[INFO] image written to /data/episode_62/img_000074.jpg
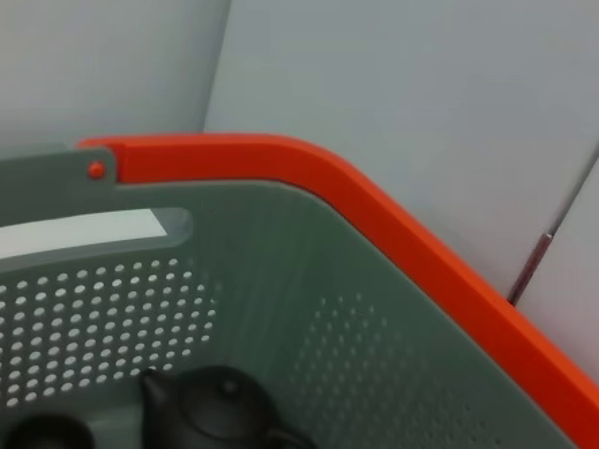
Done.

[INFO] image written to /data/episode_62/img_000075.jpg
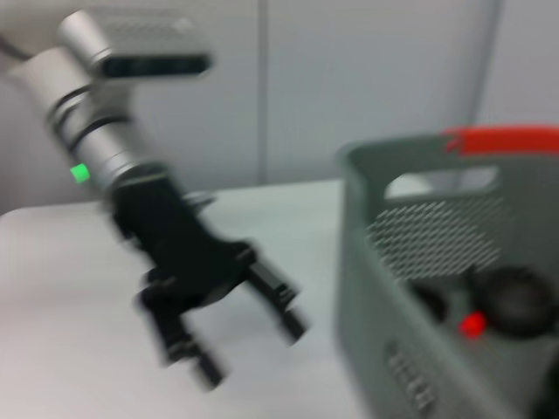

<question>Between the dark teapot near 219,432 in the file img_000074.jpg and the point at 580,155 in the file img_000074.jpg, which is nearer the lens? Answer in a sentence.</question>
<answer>Between the point at 580,155 in the file img_000074.jpg and the dark teapot near 219,432 in the file img_000074.jpg, the one closer to the camera is the point at 580,155 in the file img_000074.jpg.</answer>
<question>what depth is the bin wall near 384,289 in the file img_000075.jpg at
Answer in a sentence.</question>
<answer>The image puts the bin wall near 384,289 in the file img_000075.jpg at a depth of 36.2cm.</answer>
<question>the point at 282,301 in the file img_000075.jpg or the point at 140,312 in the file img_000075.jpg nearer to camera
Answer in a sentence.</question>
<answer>Of the point at 282,301 in the file img_000075.jpg and the point at 140,312 in the file img_000075.jpg, the one in front from the camera's view is the point at 282,301 in the file img_000075.jpg.</answer>
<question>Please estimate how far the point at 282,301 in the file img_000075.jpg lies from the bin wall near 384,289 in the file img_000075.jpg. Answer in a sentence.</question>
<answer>The real-world distance between the point at 282,301 in the file img_000075.jpg and the bin wall near 384,289 in the file img_000075.jpg is approximately 8.2cm.</answer>
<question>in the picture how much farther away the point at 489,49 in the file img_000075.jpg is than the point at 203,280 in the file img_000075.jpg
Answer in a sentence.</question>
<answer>The range offset of the point at 489,49 in the file img_000075.jpg beyond the point at 203,280 in the file img_000075.jpg is 41.5cm.</answer>
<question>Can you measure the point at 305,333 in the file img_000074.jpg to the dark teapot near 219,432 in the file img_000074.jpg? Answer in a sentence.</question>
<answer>Measured in 3D, the distance from the point at 305,333 in the file img_000074.jpg to the dark teapot near 219,432 in the file img_000074.jpg is 7.3cm.</answer>
